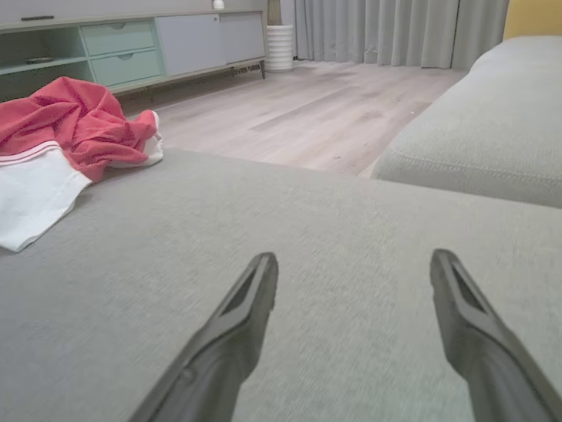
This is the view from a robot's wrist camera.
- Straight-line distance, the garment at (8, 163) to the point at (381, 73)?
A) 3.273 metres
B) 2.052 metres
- A)
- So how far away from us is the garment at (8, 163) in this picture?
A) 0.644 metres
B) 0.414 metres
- B)
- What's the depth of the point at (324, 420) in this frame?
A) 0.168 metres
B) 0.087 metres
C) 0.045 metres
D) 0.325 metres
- A)
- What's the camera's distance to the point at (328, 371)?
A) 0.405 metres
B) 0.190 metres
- B)
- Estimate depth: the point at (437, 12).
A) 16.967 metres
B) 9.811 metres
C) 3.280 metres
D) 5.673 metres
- C)
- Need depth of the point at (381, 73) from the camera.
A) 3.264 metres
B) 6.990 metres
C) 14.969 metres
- A)
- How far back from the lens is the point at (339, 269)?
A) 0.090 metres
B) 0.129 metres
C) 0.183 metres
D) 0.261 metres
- D)
